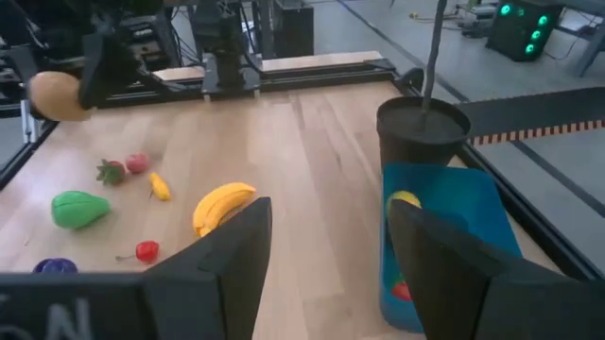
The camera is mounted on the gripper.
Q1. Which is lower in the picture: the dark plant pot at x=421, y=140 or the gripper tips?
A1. the gripper tips

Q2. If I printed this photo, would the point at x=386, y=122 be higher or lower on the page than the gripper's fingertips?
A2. higher

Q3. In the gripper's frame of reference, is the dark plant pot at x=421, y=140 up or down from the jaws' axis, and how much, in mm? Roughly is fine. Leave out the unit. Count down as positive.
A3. 43

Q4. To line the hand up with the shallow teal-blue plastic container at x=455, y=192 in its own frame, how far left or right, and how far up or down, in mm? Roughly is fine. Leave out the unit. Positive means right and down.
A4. [189, 113]

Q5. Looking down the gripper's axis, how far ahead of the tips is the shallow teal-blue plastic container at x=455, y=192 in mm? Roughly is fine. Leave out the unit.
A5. 265

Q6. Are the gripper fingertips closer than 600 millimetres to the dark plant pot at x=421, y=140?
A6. yes

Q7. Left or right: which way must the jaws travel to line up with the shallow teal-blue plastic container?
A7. right

